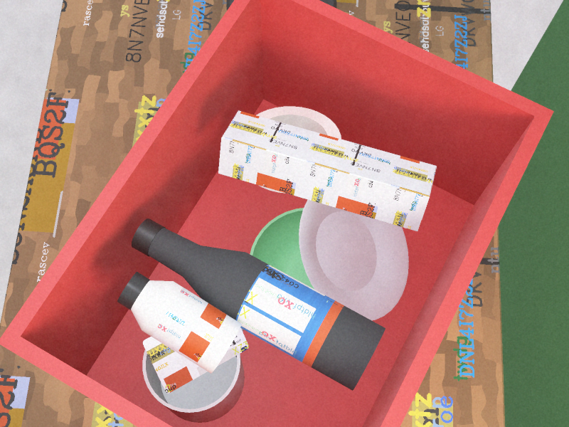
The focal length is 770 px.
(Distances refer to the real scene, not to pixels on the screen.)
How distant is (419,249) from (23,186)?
1011 mm

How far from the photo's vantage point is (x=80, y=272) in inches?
25.38

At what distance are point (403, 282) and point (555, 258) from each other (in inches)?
13.37

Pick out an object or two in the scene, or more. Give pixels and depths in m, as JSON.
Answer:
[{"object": "bottle", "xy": [180, 319], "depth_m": 0.620}, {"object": "plate", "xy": [353, 258], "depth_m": 0.779}, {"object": "box", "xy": [326, 170], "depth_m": 0.674}]

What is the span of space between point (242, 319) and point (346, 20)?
0.285m

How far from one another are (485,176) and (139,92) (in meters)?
0.414

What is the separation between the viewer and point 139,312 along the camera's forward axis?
626mm

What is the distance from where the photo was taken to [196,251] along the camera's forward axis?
0.669 metres

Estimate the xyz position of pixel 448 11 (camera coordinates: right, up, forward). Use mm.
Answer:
(206, 254, 962)

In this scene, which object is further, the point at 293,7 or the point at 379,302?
the point at 379,302

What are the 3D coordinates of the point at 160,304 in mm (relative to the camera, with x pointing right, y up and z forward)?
(-100, -74, 620)

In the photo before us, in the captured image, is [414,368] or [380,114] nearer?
[414,368]

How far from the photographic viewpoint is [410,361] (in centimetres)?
61.0

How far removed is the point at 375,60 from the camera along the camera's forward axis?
71.8 cm

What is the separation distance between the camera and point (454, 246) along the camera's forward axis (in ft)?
2.734

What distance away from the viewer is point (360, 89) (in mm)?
777

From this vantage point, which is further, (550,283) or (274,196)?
(550,283)

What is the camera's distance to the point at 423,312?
764 mm
